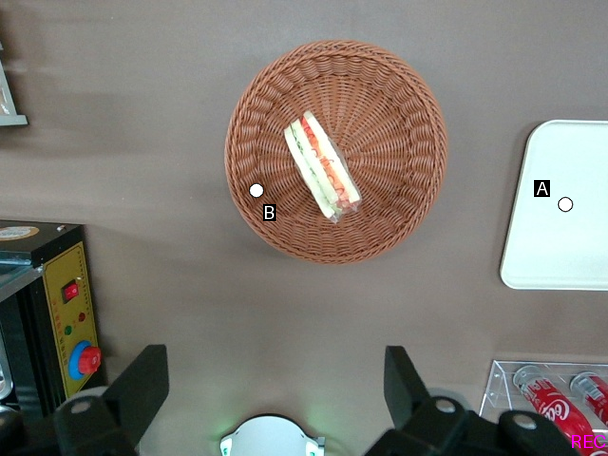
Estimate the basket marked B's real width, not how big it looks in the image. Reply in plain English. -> The basket marked B measures 29.2 cm across.
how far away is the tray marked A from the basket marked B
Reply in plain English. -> The distance separating the basket marked B and the tray marked A is roughly 47.0 cm.
